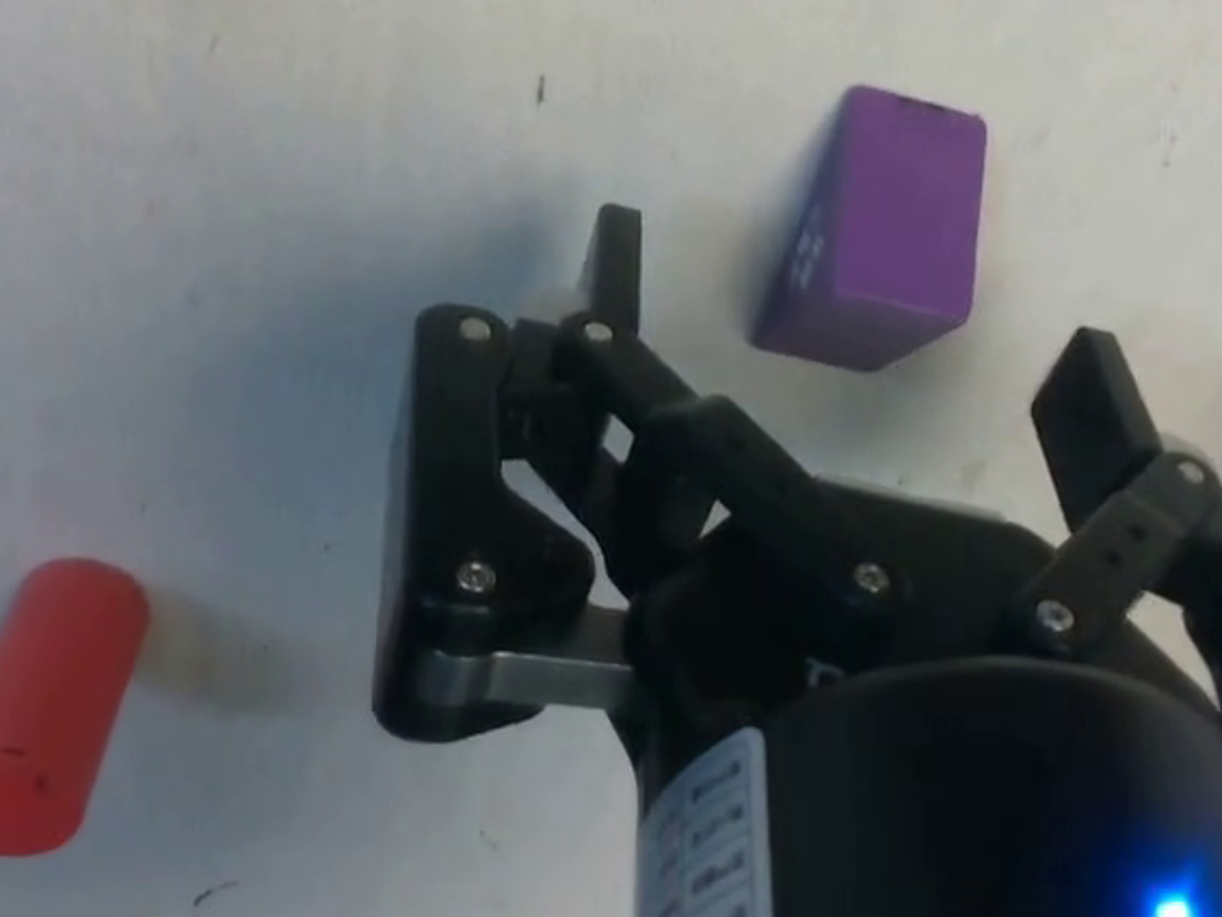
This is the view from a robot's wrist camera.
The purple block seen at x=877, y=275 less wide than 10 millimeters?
No.
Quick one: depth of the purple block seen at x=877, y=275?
242 millimeters.
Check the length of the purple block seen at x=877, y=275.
56 millimeters.
